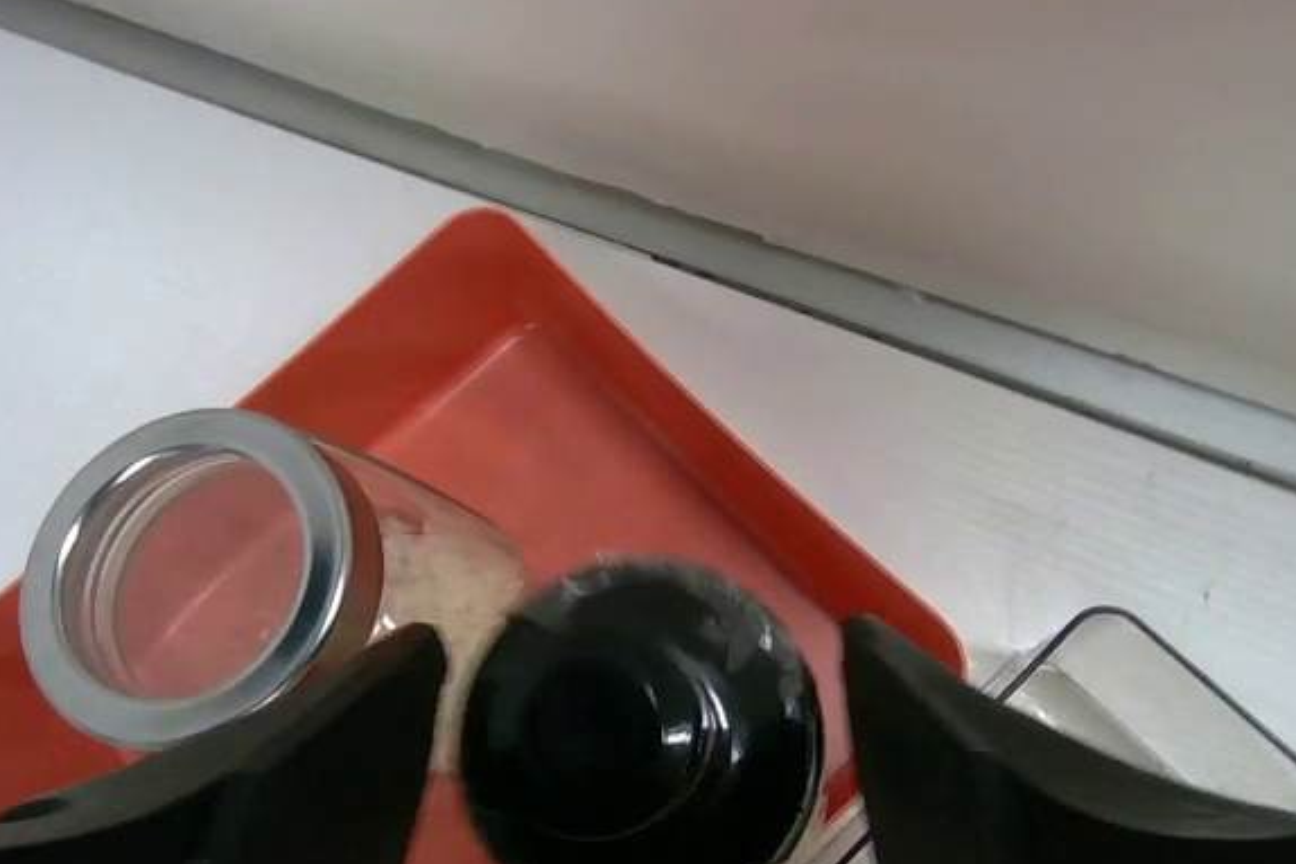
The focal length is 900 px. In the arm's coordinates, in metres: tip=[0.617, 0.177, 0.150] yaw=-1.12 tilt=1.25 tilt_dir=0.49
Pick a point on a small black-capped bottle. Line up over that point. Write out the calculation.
Small black-capped bottle: at (640, 763)
Going straight down, the gripper lands at: (641, 638)
Offset right in the picture: about 0.002 m
Offset up in the picture: about -0.022 m
Picture right, in the arm's axes = (cos(yaw), sin(yaw)) = (cos(-1.12), sin(-1.12)) = (0.436, -0.900)
Picture up, in the arm's axes = (-sin(yaw), cos(yaw)) = (0.900, 0.436)
Move = offset right * picture right + offset up * picture up = 0.002 * (0.436, -0.900) + (-0.022) * (0.900, 0.436) = (-0.019, -0.011) m
Goal = tip + move = (0.617, 0.177) + (-0.019, -0.011) = (0.598, 0.166) m
Distance to move = sqrt((-0.019)^2 + (-0.011)^2) = 0.022 m
Lined up already (within 0.02 m)? 0.022 >= 0.02, so no
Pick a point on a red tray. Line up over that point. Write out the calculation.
Red tray: at (475, 368)
Going straight down, the gripper lands at: (641, 638)
Offset right in the picture: about -0.069 m
Offset up in the picture: about 0.115 m
Picture right, in the arm's axes = (cos(yaw), sin(yaw)) = (cos(-1.12), sin(-1.12)) = (0.436, -0.900)
Picture up, in the arm's axes = (-sin(yaw), cos(yaw)) = (0.900, 0.436)
Move = offset right * picture right + offset up * picture up = -0.069 * (0.436, -0.900) + 0.115 * (0.900, 0.436) = (0.073, 0.112) m
Goal = tip + move = (0.617, 0.177) + (0.073, 0.112) = (0.690, 0.289) m
Distance to move = sqrt(0.073^2 + 0.112^2) = 0.134 m
Lined up already (within 0.02 m)? 0.134 >= 0.02, so no
